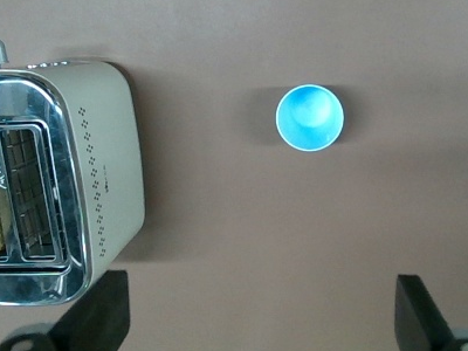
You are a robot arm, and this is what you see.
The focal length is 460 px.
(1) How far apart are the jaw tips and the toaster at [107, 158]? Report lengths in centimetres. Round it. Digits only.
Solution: 40
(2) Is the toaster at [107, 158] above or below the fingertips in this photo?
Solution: above
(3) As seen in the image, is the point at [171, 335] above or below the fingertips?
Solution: below
